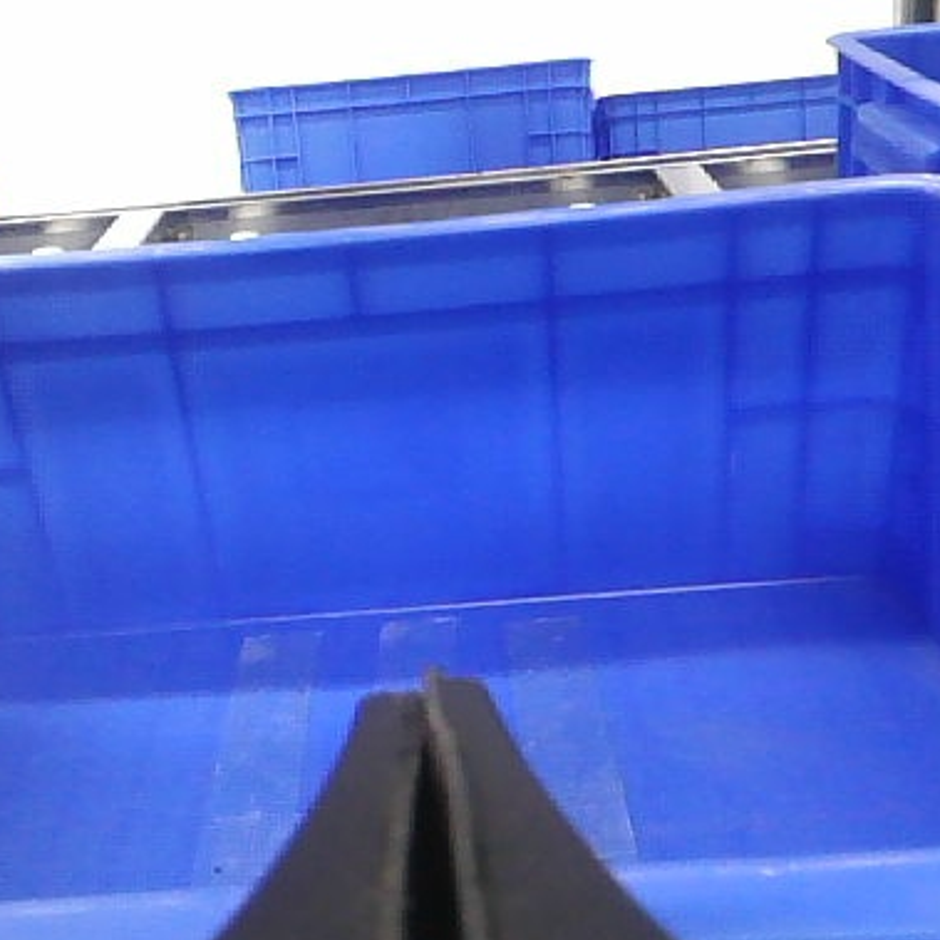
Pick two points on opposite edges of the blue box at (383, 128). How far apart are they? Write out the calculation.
Physical size ≈ 42.7 cm
Edge pixels: (238, 143), (591, 109)
Apparent size = √((591 − 238)² + (143 − 109)²) = 355 px
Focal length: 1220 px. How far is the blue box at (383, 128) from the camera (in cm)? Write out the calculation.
Distance from the camera = focal length × physical size ÷ apparent size = 1220 × 42.7 ÷ 355 = 146.7 cm
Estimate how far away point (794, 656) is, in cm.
45.3
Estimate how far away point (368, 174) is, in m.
1.486
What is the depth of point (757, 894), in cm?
15.5
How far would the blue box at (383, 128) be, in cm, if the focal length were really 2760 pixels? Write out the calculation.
Distance from the camera = focal length × physical size ÷ apparent size = 2760 × 42.7 ÷ 355 = 332.0 cm
